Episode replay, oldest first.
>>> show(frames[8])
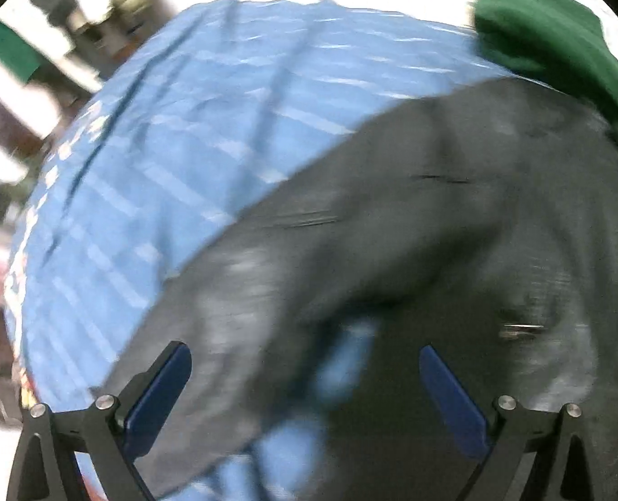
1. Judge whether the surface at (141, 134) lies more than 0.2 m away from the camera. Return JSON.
{"estimate": true}
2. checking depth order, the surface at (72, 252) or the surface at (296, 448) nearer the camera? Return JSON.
{"estimate": "surface at (296, 448)"}
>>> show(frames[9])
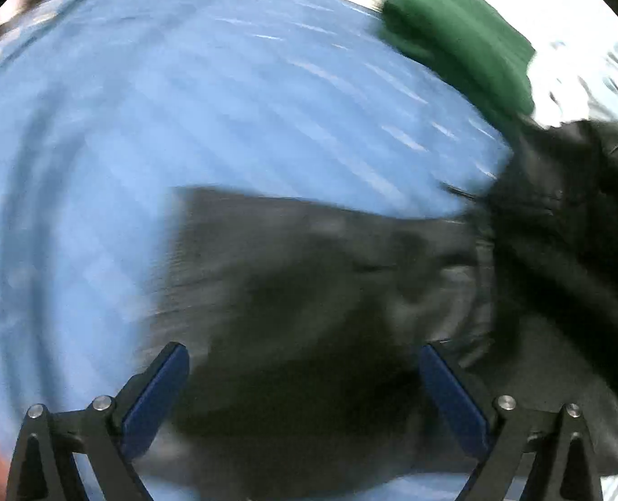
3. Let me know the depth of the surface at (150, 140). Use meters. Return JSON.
{"estimate_m": 0.196}
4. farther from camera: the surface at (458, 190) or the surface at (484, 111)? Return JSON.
{"estimate": "surface at (484, 111)"}
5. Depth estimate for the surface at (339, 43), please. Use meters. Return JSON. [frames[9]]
{"estimate_m": 0.274}
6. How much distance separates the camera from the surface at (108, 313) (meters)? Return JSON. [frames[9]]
{"estimate_m": 0.194}
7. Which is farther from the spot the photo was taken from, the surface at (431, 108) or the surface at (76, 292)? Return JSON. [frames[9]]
{"estimate": "surface at (431, 108)"}
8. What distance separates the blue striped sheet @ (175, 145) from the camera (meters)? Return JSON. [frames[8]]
{"estimate_m": 0.256}
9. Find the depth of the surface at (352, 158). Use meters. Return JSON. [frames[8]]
{"estimate_m": 0.197}
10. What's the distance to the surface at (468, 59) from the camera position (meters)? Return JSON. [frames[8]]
{"estimate_m": 0.229}
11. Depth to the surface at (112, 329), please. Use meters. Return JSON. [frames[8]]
{"estimate_m": 0.206}
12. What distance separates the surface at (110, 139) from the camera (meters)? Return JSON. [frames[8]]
{"estimate_m": 0.301}
